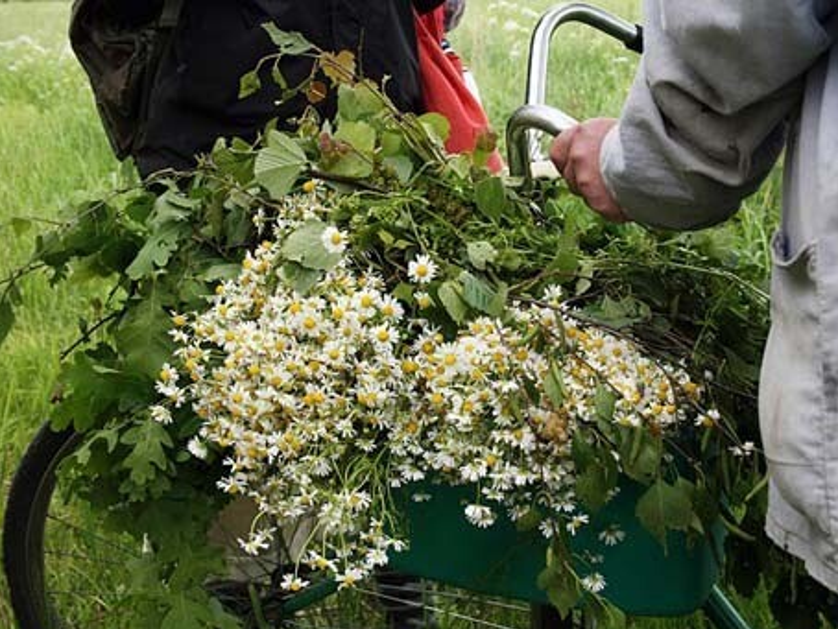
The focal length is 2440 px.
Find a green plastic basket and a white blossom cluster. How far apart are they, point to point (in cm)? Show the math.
Green plastic basket: pixel (526, 556), depth ≈ 216.5 cm
White blossom cluster: pixel (395, 403), depth ≈ 209.1 cm
Difference across the image ≈ 18.0 cm
Depth difference = 216.5 - 209.1 = 7.4 cm
Distance = √(difference across the image² + depth difference²) = √(18.0² + 7.4²) = 19.5 cm
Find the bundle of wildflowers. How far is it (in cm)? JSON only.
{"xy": [392, 351], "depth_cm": 208.4}
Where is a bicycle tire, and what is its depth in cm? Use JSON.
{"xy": [52, 622], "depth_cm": 303.2}
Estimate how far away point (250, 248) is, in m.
2.27
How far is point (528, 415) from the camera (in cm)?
204.6
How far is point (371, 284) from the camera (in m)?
2.12
